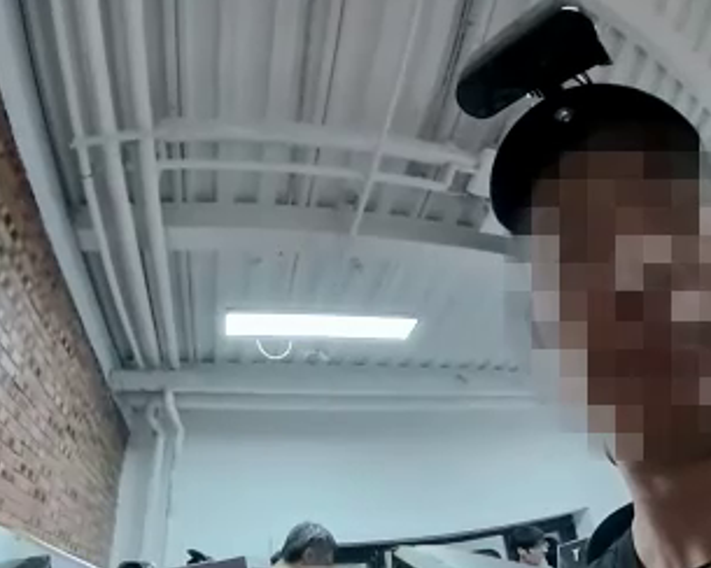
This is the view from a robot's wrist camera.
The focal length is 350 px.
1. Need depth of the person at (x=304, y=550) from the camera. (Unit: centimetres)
118 cm.
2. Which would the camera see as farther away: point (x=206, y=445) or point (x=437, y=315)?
Point (x=437, y=315).
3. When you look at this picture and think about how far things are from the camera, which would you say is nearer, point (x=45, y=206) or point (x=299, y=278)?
Point (x=45, y=206).
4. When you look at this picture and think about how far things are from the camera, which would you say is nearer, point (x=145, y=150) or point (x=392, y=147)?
Point (x=145, y=150).
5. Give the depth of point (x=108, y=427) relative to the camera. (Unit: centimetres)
196 cm.
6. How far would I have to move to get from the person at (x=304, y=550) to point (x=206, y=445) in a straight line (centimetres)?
175 cm.
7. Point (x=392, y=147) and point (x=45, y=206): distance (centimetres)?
168 cm.
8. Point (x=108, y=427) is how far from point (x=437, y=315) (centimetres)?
282 cm.
